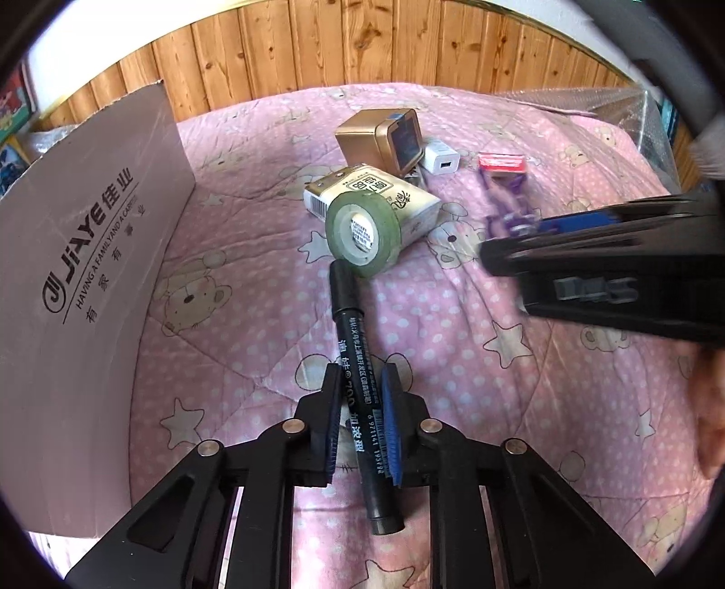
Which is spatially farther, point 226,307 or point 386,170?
point 386,170

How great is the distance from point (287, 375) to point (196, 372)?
52 mm

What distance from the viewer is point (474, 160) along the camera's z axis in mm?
241

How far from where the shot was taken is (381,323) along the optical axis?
141mm

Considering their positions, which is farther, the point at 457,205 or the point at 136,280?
the point at 457,205

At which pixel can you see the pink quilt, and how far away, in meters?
(236, 345), 0.135 meters

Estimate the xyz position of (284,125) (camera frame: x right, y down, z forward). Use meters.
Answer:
(-0.096, -0.227, 0.302)

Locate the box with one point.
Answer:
[91, 254]

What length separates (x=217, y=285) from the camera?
15.8cm

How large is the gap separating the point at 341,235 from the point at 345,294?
0.122 ft

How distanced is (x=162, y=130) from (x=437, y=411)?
0.887ft

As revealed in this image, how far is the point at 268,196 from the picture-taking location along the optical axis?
0.683 feet

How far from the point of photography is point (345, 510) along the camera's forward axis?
0.090 meters

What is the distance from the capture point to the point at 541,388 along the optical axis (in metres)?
0.117

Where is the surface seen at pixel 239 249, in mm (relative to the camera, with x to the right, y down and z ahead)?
(-80, -34, 174)

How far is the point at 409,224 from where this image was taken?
0.154 m

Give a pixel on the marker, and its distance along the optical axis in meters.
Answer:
[358,375], 0.114 meters

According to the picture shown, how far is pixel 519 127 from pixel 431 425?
1.522ft

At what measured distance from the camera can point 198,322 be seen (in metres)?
0.143
